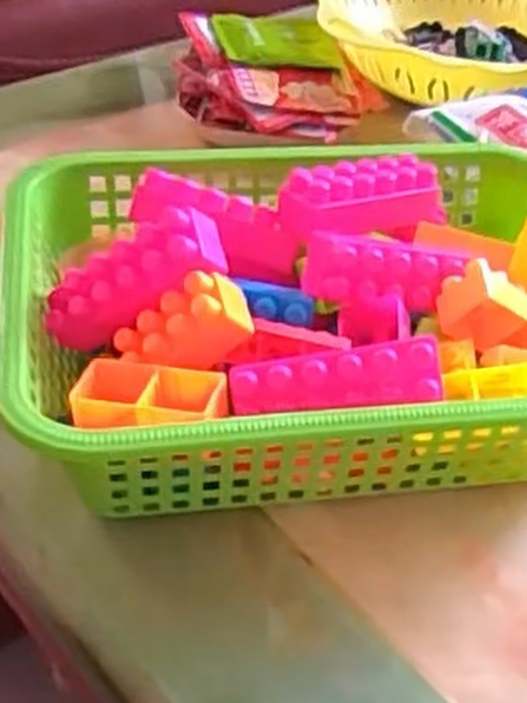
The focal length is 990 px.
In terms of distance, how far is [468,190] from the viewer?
57.1 centimetres

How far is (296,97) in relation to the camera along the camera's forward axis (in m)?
0.706

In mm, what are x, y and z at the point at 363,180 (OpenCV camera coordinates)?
(51, -86, 509)

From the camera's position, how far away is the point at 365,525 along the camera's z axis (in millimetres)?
452

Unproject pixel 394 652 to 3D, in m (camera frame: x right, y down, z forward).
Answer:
(0.055, 0.125, 0.402)

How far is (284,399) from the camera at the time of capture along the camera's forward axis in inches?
16.14

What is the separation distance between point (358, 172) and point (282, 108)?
18.9cm

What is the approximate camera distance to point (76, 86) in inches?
30.91

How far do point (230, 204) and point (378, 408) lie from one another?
0.168 m

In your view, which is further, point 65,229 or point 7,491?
point 65,229

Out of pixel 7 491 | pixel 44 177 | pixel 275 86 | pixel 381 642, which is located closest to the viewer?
pixel 381 642

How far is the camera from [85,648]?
0.414 metres

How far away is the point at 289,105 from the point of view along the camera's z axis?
2.306 feet

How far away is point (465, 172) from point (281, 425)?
238 mm

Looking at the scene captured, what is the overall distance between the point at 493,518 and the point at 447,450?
0.053 metres

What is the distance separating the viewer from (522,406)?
1.327 feet

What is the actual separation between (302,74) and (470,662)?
1.498 ft

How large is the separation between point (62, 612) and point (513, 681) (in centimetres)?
19.3

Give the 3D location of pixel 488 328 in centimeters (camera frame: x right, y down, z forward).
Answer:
(10.7, -1.0, 46.8)

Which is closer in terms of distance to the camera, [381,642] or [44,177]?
[381,642]

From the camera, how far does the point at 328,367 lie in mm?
415

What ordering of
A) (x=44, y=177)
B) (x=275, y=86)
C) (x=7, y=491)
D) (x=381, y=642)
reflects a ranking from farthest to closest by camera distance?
1. (x=275, y=86)
2. (x=44, y=177)
3. (x=7, y=491)
4. (x=381, y=642)
